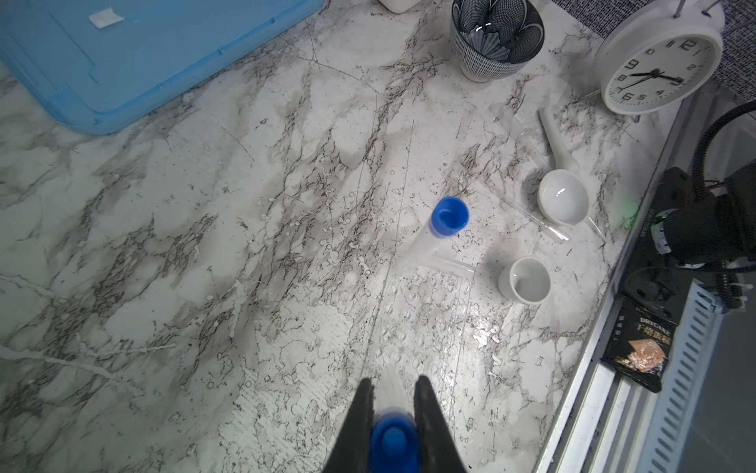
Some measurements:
To reach the blue cap near <450, 217>, does the white alarm clock near <657, 58> need to go left or right, judging by the image?
Answer:
left
In this photo, would you say the white alarm clock near <657, 58> is down or up from the blue cap near <450, 217>?
Answer:
up
Please say whether the blue cap near <450, 217> is narrow enough for gripper fingers that open to 3.6 cm.
Answer:
Yes
Hey, can you tell me whether the blue cap near <450, 217> is closer to the camera or farther from it than the white alarm clock near <657, 58>?
Answer:
closer
